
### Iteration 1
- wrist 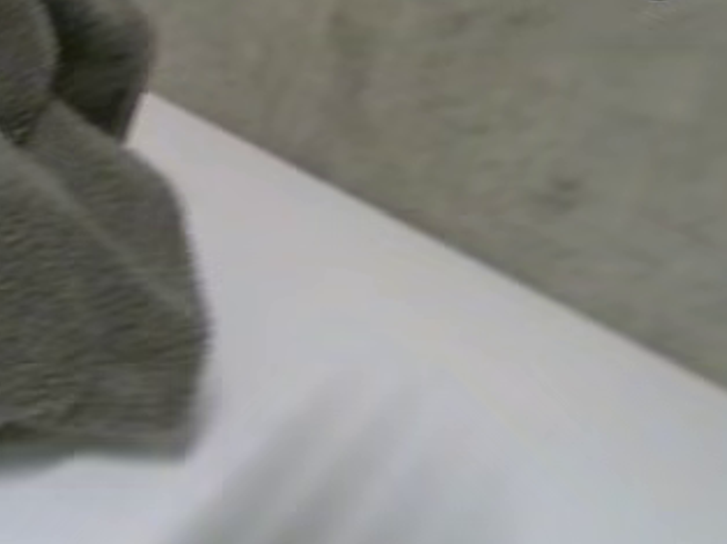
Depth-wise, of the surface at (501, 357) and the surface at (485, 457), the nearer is the surface at (485, 457).
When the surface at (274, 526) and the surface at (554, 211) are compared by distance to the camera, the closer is the surface at (274, 526).
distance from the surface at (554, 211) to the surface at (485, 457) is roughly 9 inches

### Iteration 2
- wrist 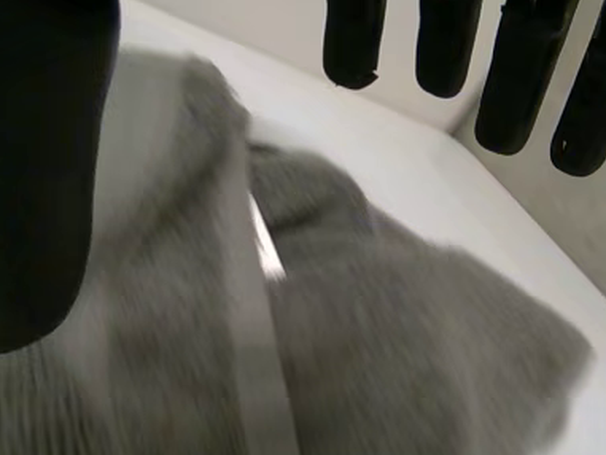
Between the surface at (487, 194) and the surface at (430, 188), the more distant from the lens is the surface at (487, 194).
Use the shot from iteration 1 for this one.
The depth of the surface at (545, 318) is 25 inches.

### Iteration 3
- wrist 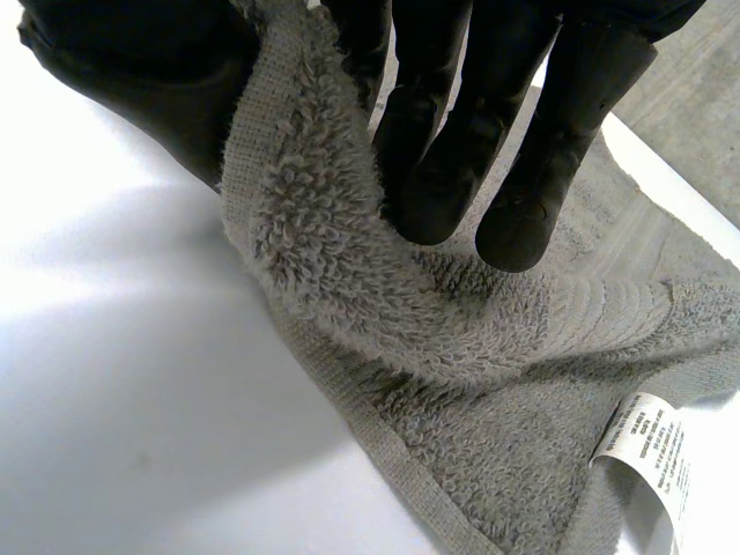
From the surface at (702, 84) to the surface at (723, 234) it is 7 inches.
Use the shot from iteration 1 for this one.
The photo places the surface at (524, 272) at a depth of 26 inches.
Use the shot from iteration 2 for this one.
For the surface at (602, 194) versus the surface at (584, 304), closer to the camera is the surface at (584, 304).
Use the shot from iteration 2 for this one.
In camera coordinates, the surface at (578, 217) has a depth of 29 inches.
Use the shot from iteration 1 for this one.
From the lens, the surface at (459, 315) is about 23 inches away.
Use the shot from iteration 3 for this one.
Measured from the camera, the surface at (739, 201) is 21 inches away.
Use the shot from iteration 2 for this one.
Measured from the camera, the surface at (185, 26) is 27 inches away.
